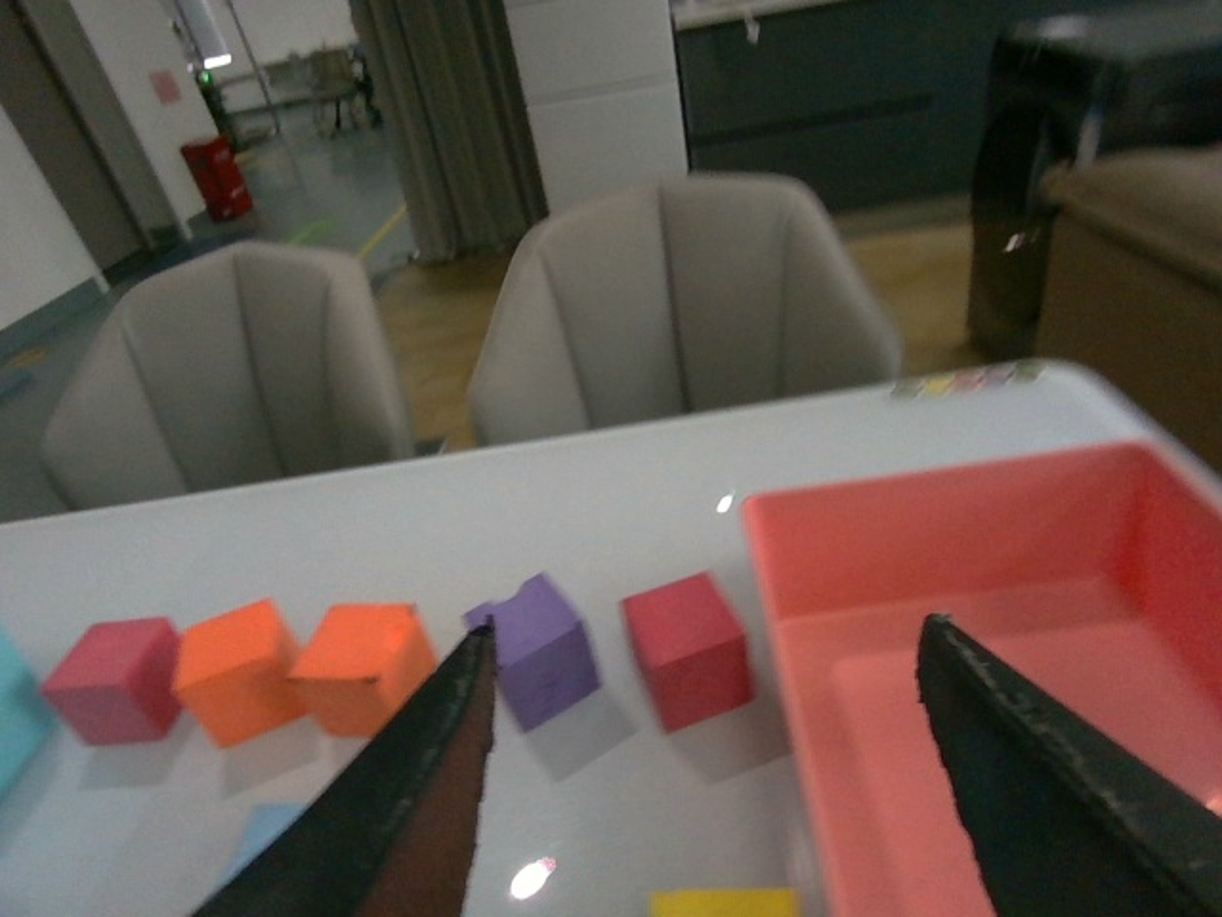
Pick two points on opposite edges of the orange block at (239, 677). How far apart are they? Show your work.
Real size ≈ 8.2 cm
Opposite edges: (216, 618), (261, 732)
Apparent size = √((261 − 216)² + (732 − 618)²) = 123 px
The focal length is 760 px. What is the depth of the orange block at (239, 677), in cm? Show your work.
Depth = focal length × real size ÷ apparent size = 760 × 8.2 ÷ 123 = 50.7 cm
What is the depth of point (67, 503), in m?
0.986
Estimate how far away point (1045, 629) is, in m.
0.465
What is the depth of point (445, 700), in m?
0.083
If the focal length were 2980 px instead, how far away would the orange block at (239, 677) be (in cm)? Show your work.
Depth = focal length × real size ÷ apparent size = 2980 × 8.2 ÷ 123 = 198.7 cm
